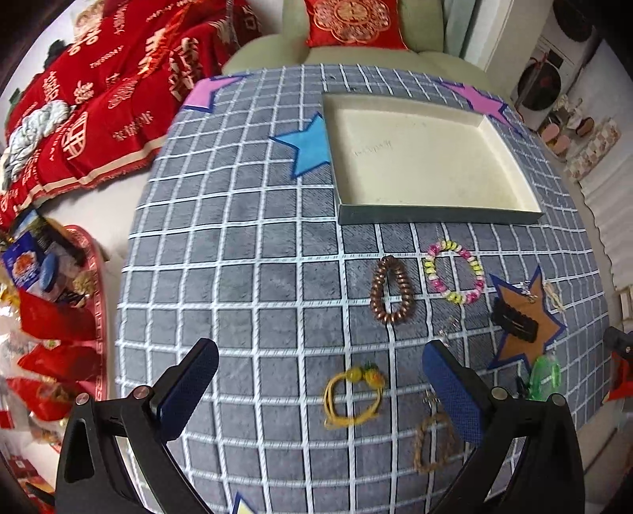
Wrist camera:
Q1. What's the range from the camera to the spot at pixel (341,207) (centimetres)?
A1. 21.0

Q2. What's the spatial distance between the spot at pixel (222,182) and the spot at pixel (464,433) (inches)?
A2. 12.1

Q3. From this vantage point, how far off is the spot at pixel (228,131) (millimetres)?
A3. 293

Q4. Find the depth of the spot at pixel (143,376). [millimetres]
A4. 183

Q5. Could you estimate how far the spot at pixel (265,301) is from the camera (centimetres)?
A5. 21.3

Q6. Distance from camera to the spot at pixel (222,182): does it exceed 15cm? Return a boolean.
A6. true

